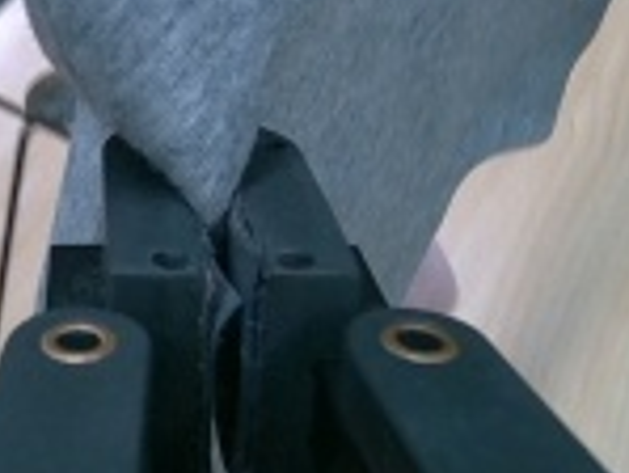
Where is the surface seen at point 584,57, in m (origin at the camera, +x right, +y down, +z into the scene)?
(0.145, -0.102, 0.549)

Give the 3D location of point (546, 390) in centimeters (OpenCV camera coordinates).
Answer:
(9.5, 6.4, 43.4)

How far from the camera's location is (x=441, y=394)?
0.226ft

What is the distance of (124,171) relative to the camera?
0.319 ft

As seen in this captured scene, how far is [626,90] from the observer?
1.761 feet

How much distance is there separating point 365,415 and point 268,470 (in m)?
0.020

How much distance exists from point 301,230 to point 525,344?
0.372 metres

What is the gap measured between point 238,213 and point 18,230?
15.83 inches

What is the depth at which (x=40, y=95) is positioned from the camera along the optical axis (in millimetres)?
523

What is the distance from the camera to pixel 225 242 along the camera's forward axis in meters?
0.095

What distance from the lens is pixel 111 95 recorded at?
0.297ft

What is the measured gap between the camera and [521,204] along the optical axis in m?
0.491

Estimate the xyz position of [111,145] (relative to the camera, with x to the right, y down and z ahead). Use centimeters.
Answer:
(-2.3, -1.0, 10.3)

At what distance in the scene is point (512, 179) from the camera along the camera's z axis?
500mm

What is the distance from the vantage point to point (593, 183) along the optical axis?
500 millimetres
